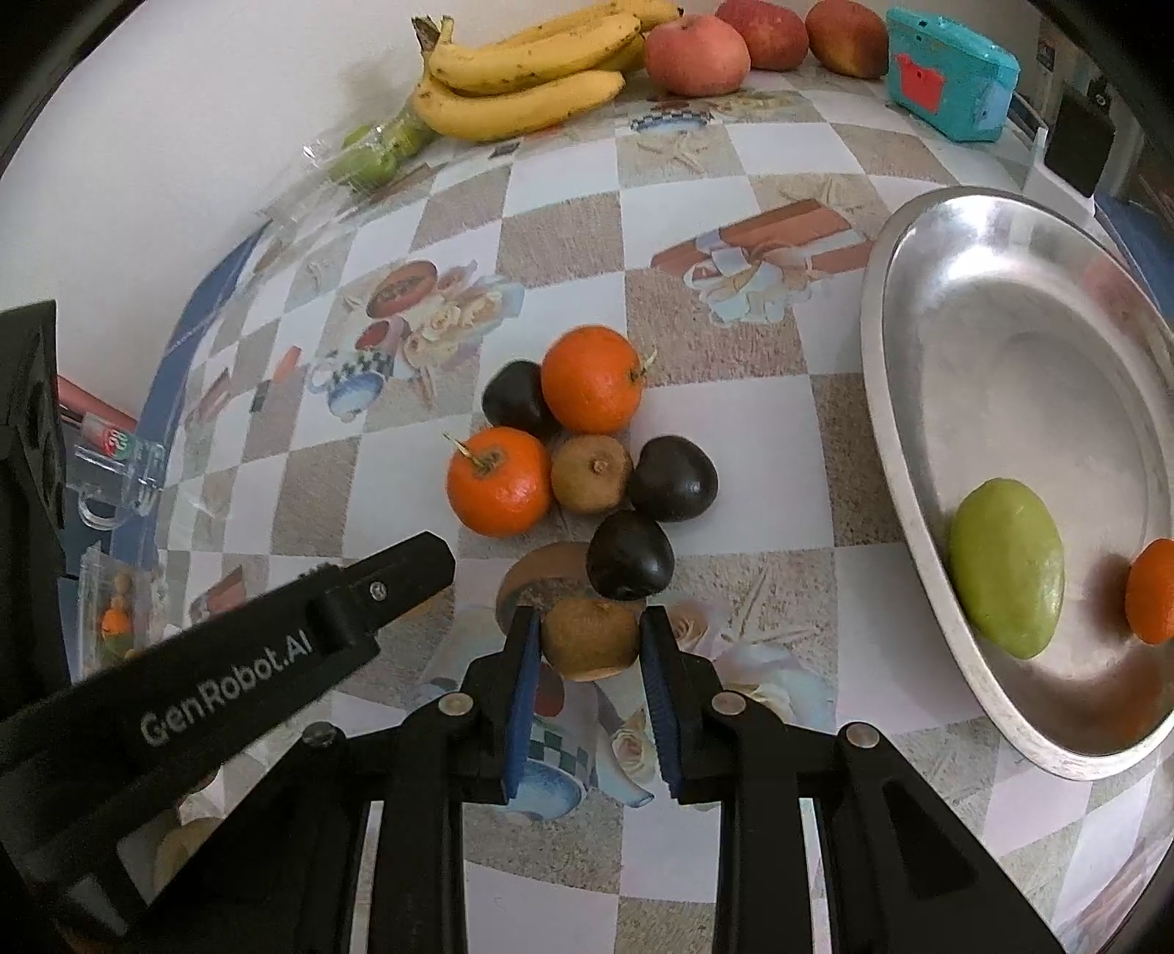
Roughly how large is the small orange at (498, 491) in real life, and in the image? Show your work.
Actual size ≈ 3.5 cm
Edge pixels: (495, 427), (501, 536)
Apparent size = √((501 − 495)² + (536 − 427)²) = 109 px
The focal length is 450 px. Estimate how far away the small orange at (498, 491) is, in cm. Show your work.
Distance from the camera = focal length × actual size / apparent size = 450 × 3.5 / 109 = 14.4 cm
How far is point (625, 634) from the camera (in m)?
0.117
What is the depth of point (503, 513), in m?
0.136
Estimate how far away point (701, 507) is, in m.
0.130
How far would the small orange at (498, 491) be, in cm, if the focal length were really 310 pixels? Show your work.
Distance from the camera = focal length × actual size / apparent size = 310 × 3.5 / 109 = 10.0 cm
